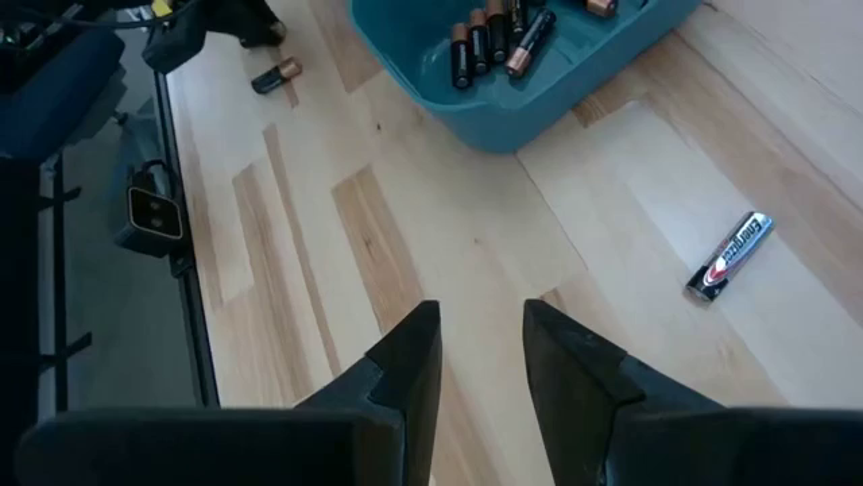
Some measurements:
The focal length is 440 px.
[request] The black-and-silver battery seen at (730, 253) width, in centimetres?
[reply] About 1.5cm across.
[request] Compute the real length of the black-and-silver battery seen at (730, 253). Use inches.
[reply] around 2.1in
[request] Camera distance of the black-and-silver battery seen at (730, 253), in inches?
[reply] 8.3in, roughly.
